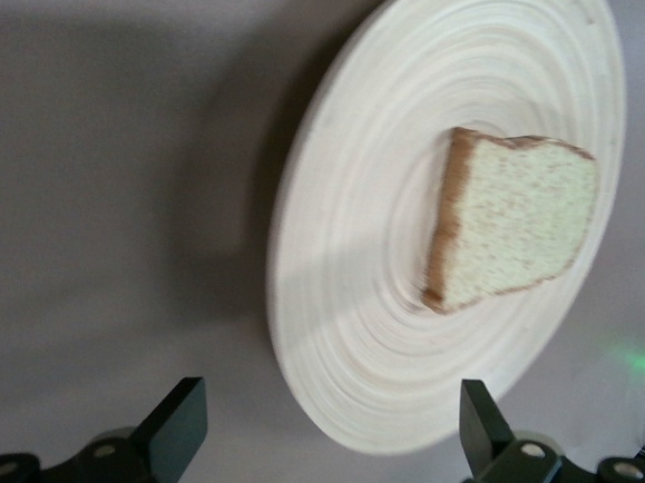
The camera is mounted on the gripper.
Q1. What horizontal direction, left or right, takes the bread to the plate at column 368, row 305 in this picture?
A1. left

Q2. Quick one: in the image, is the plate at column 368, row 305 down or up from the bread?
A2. down

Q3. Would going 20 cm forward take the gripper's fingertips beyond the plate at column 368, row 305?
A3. yes

